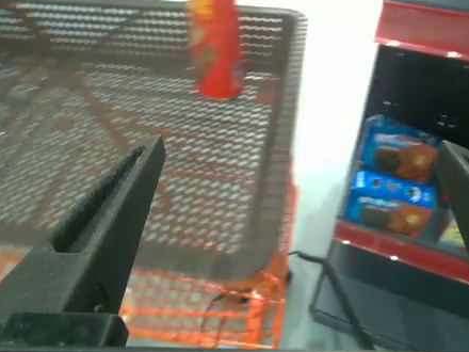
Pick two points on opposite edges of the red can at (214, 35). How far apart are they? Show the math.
Physical size ~ 5.1 cm
Opposite edges: (190, 37), (237, 35)
Apparent size = sqrt((237 - 190)**2 + (37 - 35)**2) = 47 px
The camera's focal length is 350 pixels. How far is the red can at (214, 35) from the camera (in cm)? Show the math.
Distance = focal length * physical size / apparent size = 350 * 5.1 / 47 = 38.0 cm
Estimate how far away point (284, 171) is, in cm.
26.2
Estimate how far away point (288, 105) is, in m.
0.312
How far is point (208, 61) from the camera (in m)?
0.386
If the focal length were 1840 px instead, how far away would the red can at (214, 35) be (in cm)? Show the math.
Distance = focal length * physical size / apparent size = 1840 * 5.1 / 47 = 199.7 cm
